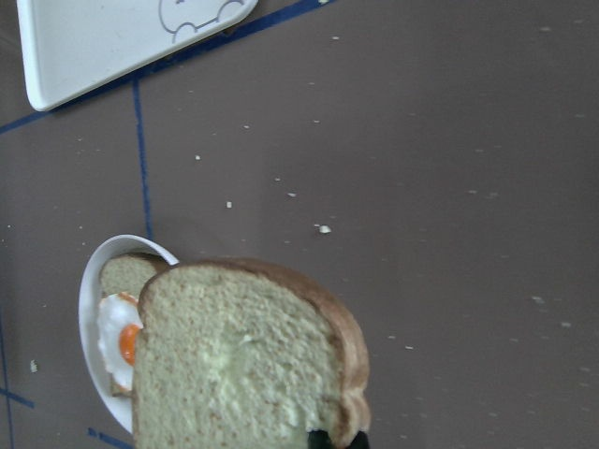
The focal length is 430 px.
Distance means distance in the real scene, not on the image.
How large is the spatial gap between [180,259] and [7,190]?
0.374m

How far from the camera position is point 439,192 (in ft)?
0.871

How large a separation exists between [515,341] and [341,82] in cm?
19.7

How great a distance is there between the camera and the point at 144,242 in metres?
0.396

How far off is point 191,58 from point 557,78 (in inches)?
11.24

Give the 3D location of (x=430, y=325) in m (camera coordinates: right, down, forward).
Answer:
(0.082, 0.065, 0.275)

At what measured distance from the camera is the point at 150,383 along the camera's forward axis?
172mm

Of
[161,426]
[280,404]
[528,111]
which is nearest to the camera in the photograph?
[280,404]

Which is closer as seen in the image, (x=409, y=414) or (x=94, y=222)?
(x=409, y=414)

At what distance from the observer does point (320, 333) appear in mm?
139

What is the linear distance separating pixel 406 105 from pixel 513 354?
162 millimetres

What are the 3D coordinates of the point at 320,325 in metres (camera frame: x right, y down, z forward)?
(0.006, 0.033, 0.139)

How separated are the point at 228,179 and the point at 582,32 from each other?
0.258 m

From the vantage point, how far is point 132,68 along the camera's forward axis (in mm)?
417

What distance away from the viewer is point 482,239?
9.97 inches

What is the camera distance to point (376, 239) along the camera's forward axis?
292mm

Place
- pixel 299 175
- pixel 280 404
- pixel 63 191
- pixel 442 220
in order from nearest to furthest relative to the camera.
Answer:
pixel 280 404 < pixel 442 220 < pixel 299 175 < pixel 63 191

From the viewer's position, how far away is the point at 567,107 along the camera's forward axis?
224 mm

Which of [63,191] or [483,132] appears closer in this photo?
[483,132]

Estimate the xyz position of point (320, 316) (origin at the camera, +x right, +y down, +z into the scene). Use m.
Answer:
(0.006, 0.030, 0.140)

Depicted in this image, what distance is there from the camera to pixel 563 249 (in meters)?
0.230

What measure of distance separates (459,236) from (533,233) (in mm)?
40

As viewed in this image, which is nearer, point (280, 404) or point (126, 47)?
point (280, 404)
